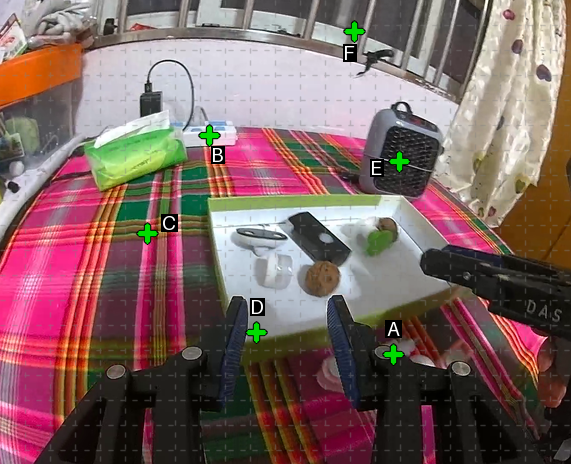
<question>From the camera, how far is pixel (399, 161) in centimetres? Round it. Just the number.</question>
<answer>33</answer>
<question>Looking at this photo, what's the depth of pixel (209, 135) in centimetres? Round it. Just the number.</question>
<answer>41</answer>
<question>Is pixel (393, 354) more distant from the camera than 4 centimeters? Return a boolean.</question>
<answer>True</answer>
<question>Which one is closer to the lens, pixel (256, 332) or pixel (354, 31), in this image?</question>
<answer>pixel (256, 332)</answer>
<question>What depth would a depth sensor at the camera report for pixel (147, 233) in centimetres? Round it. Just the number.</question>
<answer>23</answer>
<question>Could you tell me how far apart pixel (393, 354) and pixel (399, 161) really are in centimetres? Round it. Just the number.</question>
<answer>32</answer>
